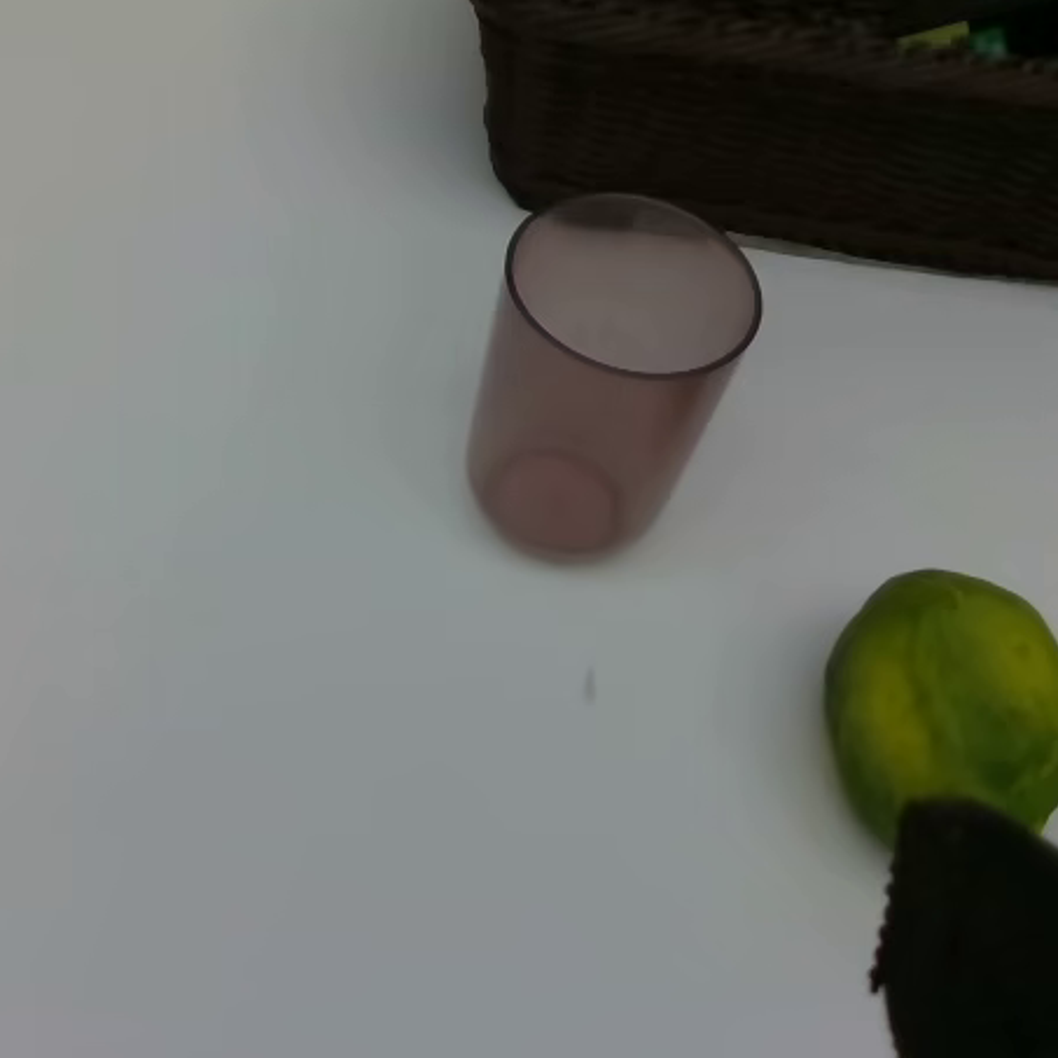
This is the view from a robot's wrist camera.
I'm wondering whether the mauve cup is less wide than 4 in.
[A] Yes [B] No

A

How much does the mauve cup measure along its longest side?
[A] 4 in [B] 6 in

A

